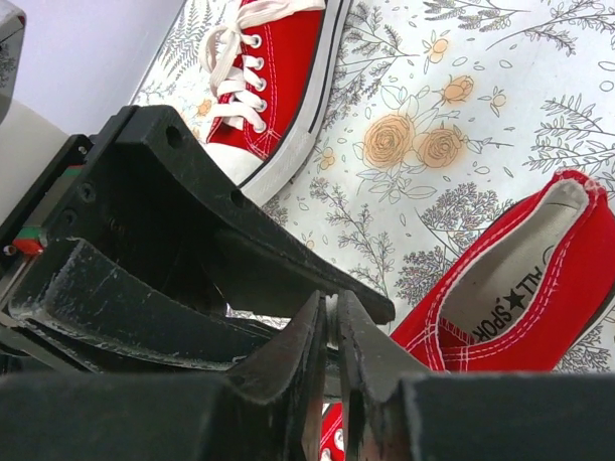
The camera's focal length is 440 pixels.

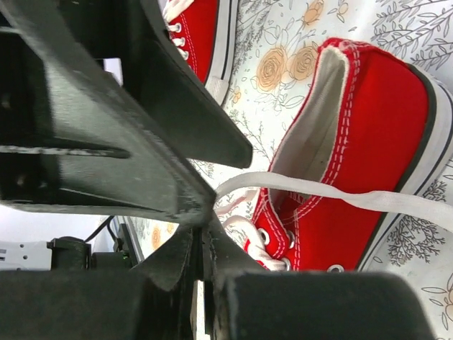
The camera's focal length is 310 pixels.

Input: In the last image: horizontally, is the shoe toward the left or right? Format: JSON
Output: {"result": "right"}
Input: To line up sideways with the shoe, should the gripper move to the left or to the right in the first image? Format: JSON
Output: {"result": "right"}
